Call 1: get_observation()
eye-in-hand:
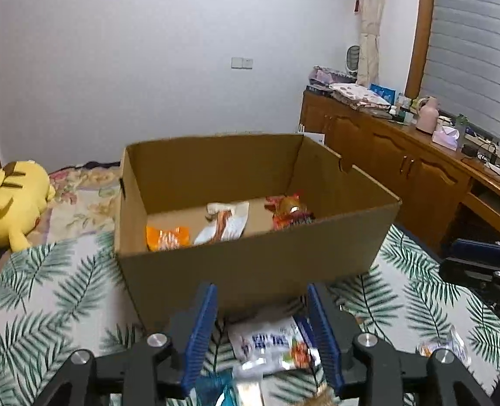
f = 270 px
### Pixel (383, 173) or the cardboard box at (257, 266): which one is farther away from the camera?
pixel (383, 173)

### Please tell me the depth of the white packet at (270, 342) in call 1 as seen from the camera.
23.5 centimeters

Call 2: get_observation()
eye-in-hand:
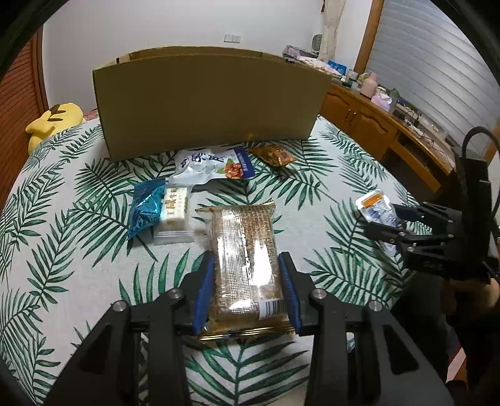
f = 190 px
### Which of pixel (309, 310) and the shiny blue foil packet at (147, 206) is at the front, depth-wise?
pixel (309, 310)

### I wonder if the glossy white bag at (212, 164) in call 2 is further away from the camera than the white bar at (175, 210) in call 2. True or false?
true

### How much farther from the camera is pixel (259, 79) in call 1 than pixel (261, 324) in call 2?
188.4 centimeters

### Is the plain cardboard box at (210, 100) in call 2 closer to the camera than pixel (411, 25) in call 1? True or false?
true

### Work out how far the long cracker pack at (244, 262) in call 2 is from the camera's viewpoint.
11.5 centimeters

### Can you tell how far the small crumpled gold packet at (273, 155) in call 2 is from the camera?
22.8 centimeters

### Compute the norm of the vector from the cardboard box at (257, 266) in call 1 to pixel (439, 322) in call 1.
27.6 centimeters

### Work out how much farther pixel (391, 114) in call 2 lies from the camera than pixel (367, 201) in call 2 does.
81.1 centimeters

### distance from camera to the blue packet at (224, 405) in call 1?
17.7 centimeters

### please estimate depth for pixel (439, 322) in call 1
27.2 centimeters

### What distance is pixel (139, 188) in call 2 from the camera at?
16.7 centimeters

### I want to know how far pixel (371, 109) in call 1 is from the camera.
159.6 centimeters

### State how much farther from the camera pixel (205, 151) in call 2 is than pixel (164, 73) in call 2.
7.8 centimeters

